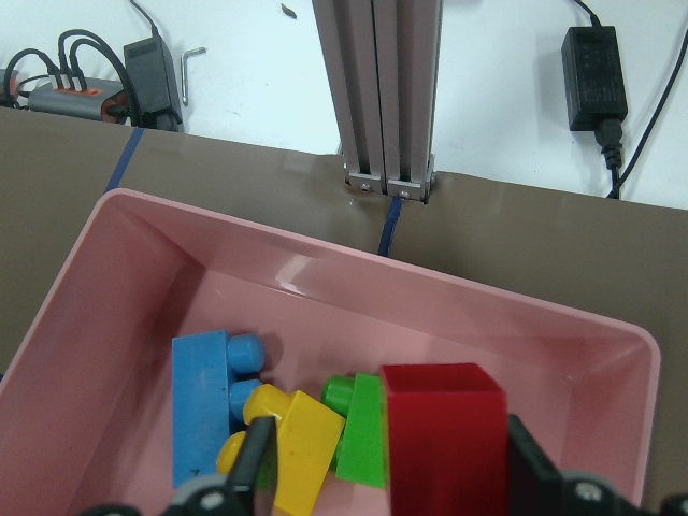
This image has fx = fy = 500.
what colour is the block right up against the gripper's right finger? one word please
red
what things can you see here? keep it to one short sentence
there's a pink bin with blue, yellow, green and red blocks, two gripper fingers, a metal post, an allen key, and some black adapters and cables.
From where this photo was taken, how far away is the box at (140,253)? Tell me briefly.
In this image, the depth of the box at (140,253) is roughly 35.2 centimeters.
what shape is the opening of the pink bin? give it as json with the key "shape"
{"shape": "rectangle with rounded corners"}
